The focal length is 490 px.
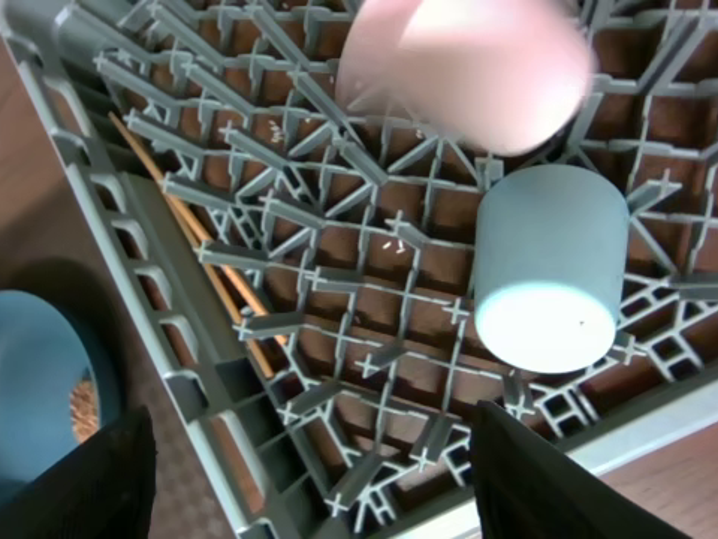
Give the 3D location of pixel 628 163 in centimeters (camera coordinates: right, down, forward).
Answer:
(15.5, -6.1, 29.4)

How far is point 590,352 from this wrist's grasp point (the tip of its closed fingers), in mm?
163

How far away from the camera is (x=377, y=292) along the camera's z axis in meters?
0.341

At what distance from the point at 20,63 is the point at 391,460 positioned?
1.245 ft

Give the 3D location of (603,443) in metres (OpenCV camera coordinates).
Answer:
(0.134, 0.096, 0.278)

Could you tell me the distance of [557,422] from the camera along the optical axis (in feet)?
0.971

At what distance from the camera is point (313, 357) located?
35.4 centimetres

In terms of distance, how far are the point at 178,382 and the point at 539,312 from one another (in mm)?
203

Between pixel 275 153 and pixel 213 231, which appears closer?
pixel 275 153

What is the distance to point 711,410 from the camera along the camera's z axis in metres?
0.266

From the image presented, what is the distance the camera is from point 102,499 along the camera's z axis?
67 millimetres

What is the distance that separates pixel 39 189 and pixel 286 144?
272mm

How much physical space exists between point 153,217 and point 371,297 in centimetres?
17.1

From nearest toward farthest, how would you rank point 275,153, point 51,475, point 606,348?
point 51,475 → point 606,348 → point 275,153

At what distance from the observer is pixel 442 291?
0.331 m

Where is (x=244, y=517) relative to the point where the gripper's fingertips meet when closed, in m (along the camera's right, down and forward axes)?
(-0.054, 0.101, 0.166)

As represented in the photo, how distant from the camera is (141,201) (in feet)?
1.124

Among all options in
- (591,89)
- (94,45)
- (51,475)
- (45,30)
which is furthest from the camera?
(94,45)

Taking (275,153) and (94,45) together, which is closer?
(275,153)

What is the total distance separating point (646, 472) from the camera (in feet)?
0.983

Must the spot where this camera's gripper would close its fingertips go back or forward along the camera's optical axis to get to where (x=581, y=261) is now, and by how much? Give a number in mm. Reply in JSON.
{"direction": "forward", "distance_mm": 128}

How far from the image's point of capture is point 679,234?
29.0 cm

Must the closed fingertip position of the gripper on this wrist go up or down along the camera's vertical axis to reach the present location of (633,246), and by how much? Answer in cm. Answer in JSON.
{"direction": "up", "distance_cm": 4.8}

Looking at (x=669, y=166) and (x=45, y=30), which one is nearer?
(x=669, y=166)

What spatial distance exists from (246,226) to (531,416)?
0.234 meters

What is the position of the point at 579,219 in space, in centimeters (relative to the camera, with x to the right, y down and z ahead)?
(10.2, -2.3, 23.4)

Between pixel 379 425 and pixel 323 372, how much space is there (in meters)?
0.057
